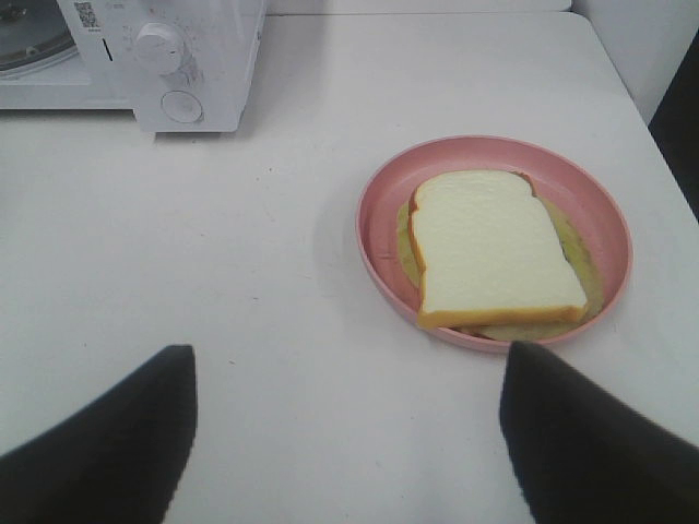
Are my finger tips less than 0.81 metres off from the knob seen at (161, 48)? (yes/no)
yes
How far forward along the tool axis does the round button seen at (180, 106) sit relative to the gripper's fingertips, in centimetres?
41.0 centimetres
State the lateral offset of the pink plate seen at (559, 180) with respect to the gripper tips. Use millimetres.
right 185 millimetres
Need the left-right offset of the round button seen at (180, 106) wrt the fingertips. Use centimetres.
left 14.4 centimetres
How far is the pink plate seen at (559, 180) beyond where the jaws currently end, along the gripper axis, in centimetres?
34.7 centimetres
